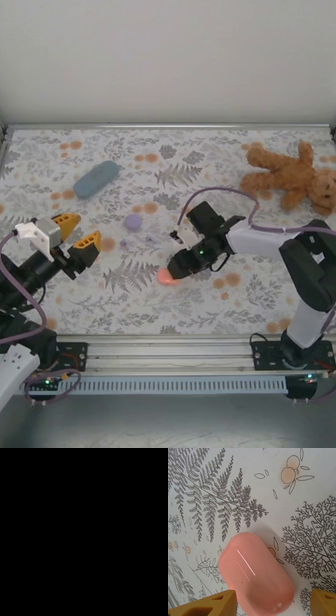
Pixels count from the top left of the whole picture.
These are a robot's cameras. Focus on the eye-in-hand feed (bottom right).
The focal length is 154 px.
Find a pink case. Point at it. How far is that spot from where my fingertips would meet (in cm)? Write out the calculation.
Where the fingertips would meet: at (274, 597), depth ≈ 9.4 cm
Pink case: at (257, 577), depth ≈ 9.8 cm
Forward = object depth − fingertip depth = 9.8 − 9.4 = 0.4 cm
Right of the fingertips ≈ -1.0 cm
Down from the fingertips ≈ -1.1 cm
Distance = √(forward² + right² + down²) = √(0.4² + (-1.0)² + (-1.1)²) = 1.5 cm
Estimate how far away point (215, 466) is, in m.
0.13
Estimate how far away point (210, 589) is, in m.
0.16
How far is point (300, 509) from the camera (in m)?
0.09
